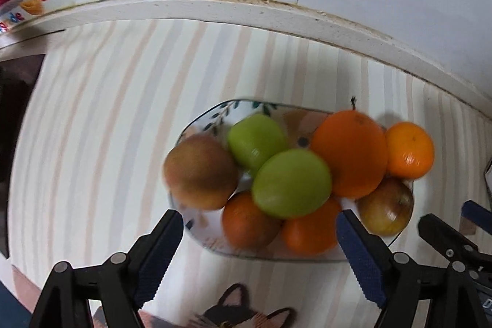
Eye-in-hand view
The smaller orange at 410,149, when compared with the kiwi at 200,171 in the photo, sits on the right.
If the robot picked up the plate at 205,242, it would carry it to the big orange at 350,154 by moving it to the right in the frame.
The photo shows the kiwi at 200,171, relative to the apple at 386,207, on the left.
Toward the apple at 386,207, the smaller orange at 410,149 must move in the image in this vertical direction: down.
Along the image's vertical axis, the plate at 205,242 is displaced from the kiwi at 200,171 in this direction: down.
